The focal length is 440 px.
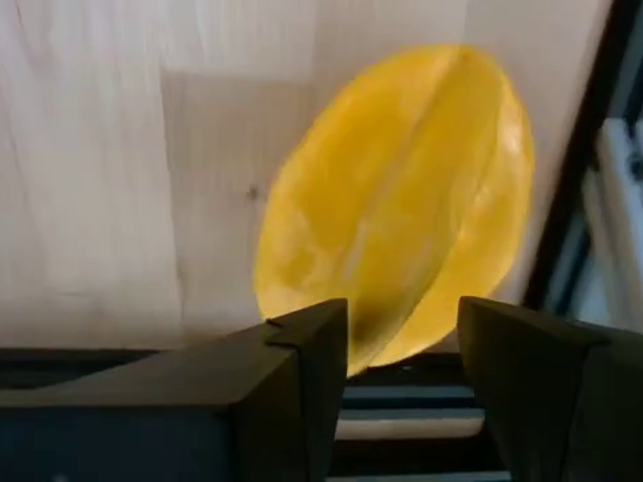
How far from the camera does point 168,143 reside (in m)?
0.14

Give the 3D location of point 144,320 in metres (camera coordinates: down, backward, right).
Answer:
(0.029, -0.164, -0.064)

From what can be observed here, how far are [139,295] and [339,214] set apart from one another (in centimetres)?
8.9

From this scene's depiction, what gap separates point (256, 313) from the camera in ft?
0.55

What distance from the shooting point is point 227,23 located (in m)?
0.13

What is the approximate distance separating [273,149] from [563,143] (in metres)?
0.11

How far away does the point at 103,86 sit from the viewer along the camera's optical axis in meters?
0.13

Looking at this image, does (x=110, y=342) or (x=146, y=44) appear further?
(x=110, y=342)

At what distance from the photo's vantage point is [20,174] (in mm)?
139

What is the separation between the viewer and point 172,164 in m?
0.14

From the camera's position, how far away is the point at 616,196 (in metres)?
0.12

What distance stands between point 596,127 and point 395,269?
91mm

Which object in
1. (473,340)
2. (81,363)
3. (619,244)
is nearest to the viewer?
(473,340)

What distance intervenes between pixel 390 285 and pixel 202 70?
0.09m

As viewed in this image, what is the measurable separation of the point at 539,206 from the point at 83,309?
0.552 feet

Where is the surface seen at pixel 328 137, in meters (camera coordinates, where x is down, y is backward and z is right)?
(-0.025, -0.105, 0.002)

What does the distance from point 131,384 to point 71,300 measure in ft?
0.43

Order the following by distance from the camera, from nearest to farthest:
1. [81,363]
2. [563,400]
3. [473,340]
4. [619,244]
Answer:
[563,400], [473,340], [619,244], [81,363]

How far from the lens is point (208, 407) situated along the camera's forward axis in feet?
0.12

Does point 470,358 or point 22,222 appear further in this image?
point 22,222

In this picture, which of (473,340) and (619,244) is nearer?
(473,340)

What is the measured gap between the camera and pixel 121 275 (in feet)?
0.51

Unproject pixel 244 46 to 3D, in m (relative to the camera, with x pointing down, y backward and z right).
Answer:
(-0.058, -0.132, -0.023)
